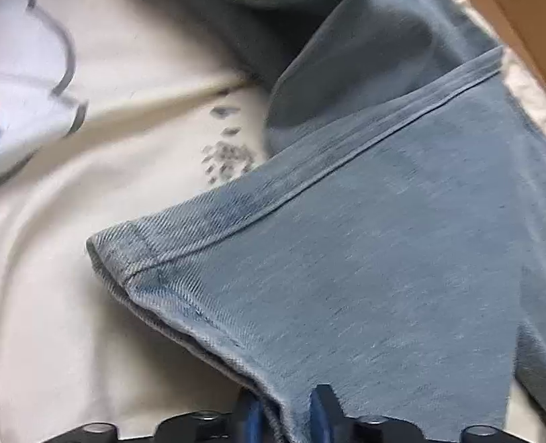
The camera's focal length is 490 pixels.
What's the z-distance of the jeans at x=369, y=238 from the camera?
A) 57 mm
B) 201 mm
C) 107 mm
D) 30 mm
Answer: B) 201 mm
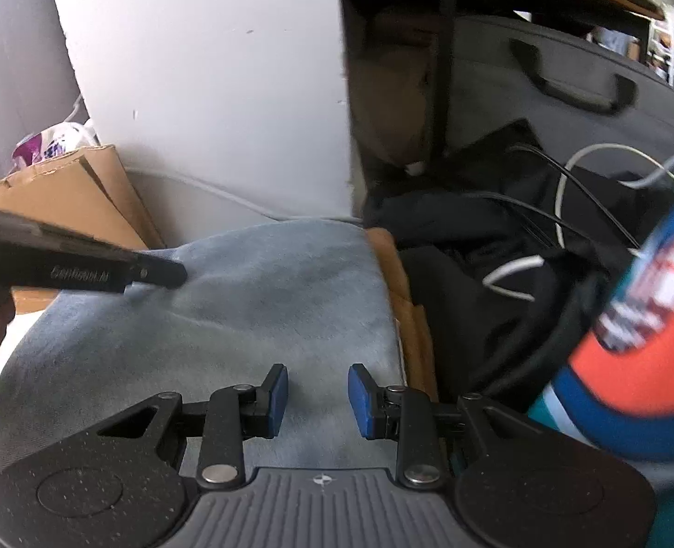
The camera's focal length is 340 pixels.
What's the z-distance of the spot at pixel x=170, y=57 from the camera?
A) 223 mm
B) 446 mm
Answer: A) 223 mm
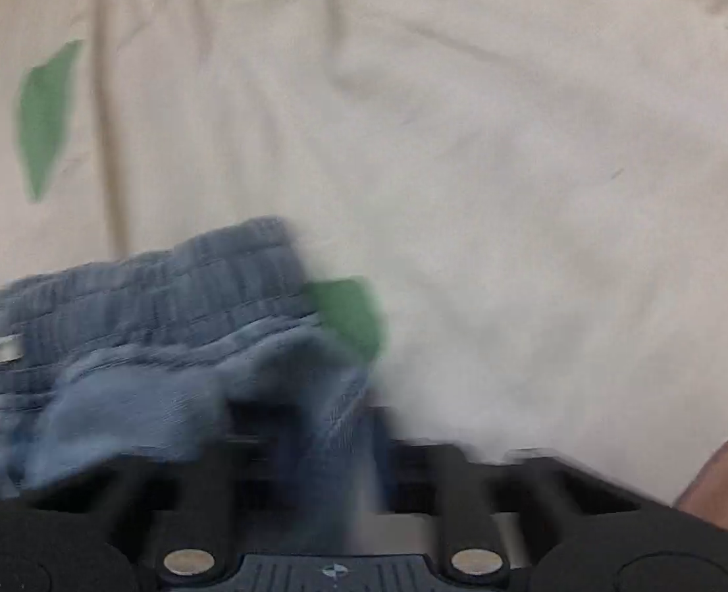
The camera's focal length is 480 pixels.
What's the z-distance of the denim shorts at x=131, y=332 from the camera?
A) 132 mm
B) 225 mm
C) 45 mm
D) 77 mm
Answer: A) 132 mm
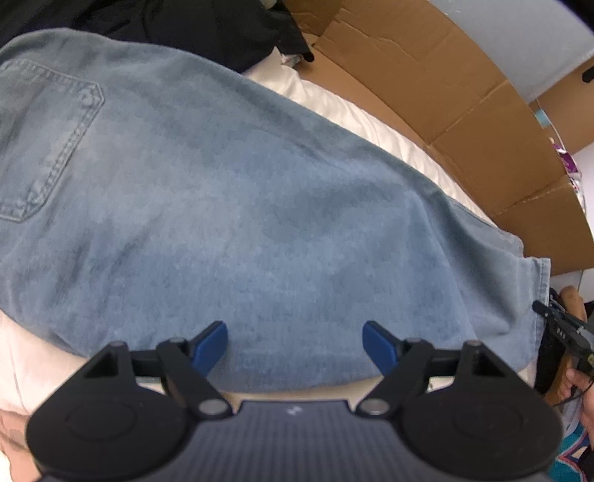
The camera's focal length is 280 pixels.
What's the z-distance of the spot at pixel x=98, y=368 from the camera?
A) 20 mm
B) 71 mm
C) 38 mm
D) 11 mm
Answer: B) 71 mm
